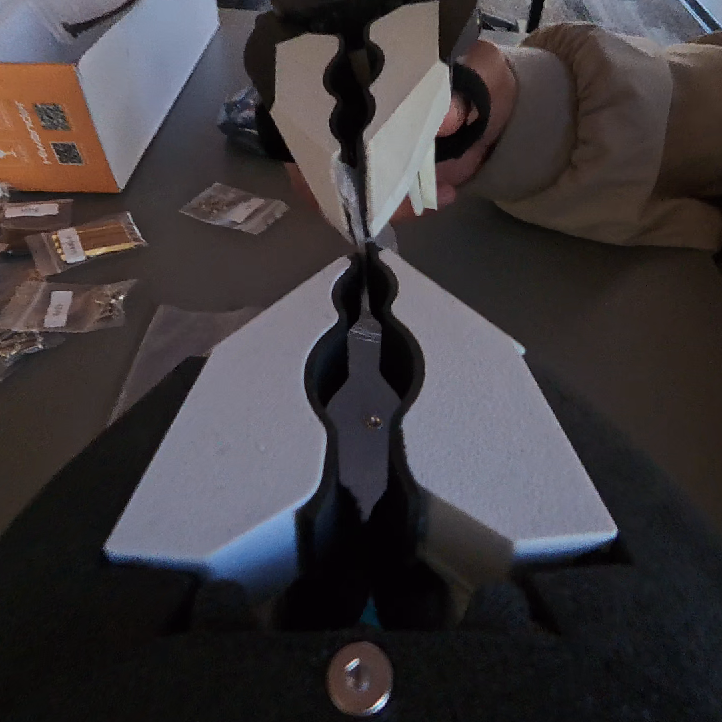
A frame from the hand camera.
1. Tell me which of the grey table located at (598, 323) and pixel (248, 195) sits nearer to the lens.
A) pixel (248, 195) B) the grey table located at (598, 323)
B)
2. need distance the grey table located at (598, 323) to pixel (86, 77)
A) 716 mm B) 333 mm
B)
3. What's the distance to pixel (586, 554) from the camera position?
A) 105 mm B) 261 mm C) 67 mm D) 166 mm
C)
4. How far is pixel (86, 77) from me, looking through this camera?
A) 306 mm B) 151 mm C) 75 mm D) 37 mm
A)
